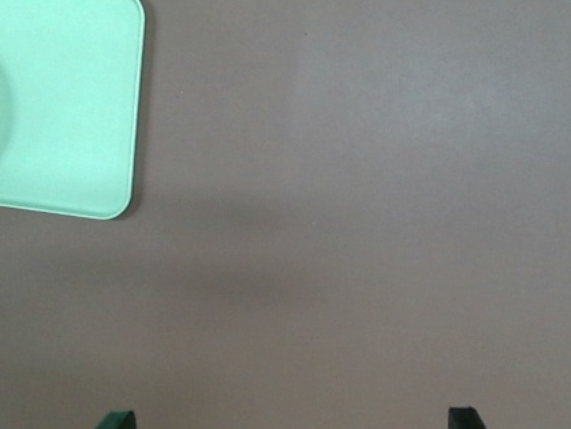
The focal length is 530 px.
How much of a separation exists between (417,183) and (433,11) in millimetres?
192

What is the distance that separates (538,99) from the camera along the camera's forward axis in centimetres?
57.7

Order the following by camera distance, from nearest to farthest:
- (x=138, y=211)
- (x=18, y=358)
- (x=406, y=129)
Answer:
(x=406, y=129)
(x=138, y=211)
(x=18, y=358)

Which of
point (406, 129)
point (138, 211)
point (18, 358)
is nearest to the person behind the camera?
point (406, 129)

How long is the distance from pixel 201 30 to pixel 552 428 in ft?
2.095

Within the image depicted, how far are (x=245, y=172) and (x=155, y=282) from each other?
0.174 m

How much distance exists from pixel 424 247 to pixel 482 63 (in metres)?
0.220

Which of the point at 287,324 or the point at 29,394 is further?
the point at 29,394

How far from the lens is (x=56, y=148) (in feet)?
2.104

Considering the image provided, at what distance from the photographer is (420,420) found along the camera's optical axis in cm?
64.3

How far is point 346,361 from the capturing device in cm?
64.3

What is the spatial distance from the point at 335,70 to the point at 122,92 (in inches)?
9.66

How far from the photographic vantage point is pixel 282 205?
0.625 meters

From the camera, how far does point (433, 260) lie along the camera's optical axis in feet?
2.017

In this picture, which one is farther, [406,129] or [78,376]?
[78,376]

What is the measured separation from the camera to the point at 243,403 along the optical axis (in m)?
0.664

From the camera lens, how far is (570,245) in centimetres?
59.5

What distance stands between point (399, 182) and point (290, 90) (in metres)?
0.163

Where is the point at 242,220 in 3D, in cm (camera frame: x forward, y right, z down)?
(63.2, -5.0, 0.7)

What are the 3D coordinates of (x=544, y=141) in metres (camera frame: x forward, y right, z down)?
(0.583, 0.296, -0.084)

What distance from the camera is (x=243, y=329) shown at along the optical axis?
25.61 inches

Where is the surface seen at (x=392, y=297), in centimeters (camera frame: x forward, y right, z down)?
(62.6, 12.9, 9.9)
